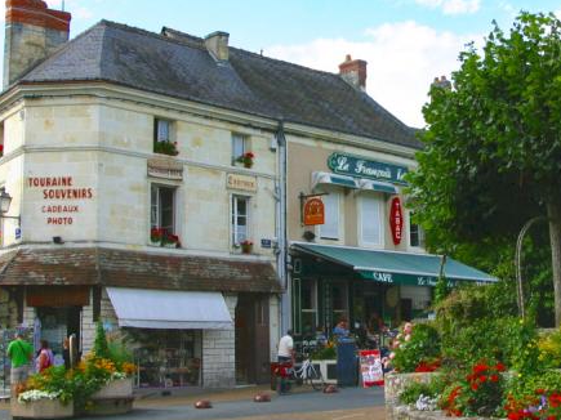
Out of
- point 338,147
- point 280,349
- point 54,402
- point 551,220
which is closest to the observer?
point 551,220

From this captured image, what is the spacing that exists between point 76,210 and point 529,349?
16.2 metres

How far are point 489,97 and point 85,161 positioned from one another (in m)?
13.1

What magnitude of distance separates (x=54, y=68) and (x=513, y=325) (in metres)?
17.7

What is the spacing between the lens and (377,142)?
31.4 metres

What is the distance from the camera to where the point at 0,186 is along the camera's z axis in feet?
87.4

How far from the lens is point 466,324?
13641 mm

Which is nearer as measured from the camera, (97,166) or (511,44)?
(511,44)

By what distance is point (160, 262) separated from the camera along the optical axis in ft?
84.5

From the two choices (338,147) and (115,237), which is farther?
(338,147)

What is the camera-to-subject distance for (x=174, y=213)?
87.2 ft

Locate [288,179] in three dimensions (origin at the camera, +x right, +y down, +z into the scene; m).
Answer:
(0.23, -0.87, 28.91)

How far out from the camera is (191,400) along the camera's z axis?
22.4 meters

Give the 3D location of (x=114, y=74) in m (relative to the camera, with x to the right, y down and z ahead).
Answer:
(-4.14, -3.43, 25.83)

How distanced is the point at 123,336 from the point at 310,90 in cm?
1183

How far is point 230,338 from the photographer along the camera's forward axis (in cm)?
2683

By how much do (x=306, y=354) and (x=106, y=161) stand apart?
6.85 metres

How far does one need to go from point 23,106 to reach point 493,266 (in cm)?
1227

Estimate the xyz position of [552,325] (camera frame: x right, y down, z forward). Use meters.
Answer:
(4.58, 1.95, 16.79)

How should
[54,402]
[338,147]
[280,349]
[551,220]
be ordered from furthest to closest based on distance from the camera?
[338,147]
[280,349]
[54,402]
[551,220]

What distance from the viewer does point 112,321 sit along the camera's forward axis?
2455cm

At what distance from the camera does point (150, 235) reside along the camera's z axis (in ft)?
85.0

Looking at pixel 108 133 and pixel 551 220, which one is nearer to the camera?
pixel 551 220
